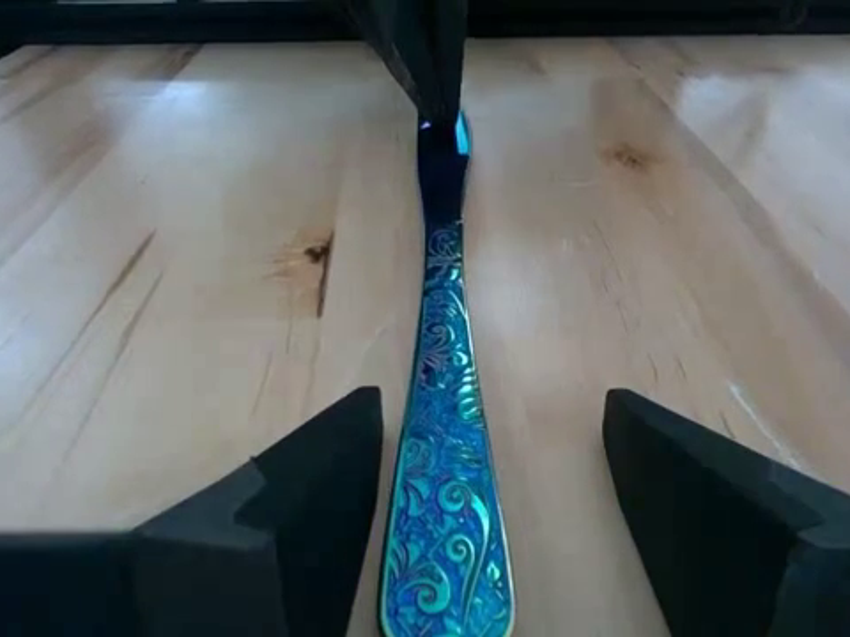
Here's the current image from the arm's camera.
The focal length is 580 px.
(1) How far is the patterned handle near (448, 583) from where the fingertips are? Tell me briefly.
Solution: Measured at the fingertips, my distance to the patterned handle near (448, 583) is 3 cm.
